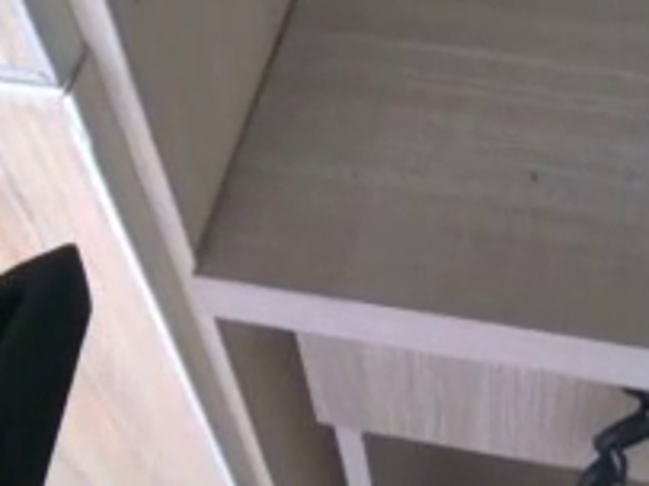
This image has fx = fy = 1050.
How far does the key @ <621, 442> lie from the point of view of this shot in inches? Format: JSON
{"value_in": 15}
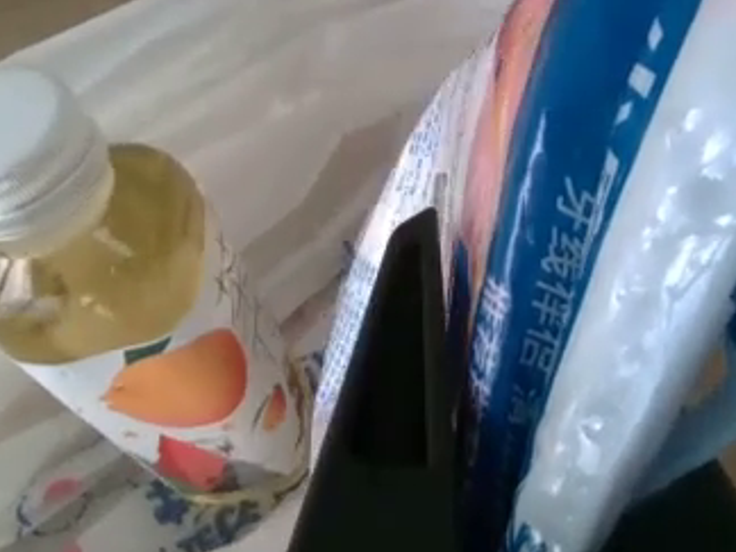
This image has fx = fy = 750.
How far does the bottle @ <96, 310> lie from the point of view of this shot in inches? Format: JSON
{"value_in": 7}
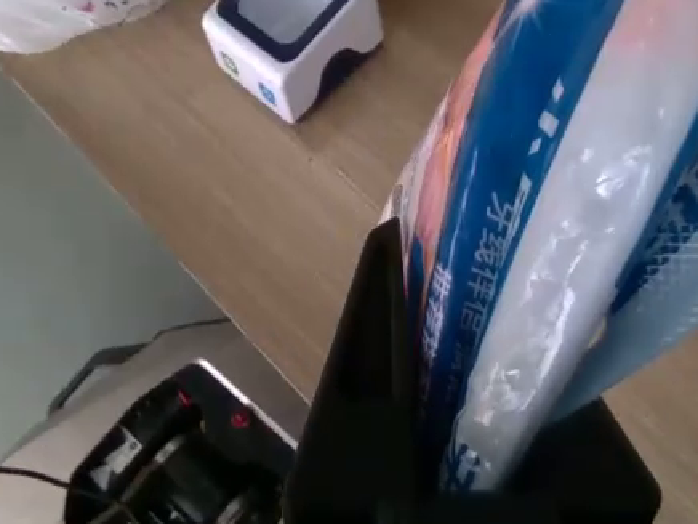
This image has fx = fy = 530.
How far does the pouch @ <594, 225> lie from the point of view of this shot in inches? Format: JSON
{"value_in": 2}
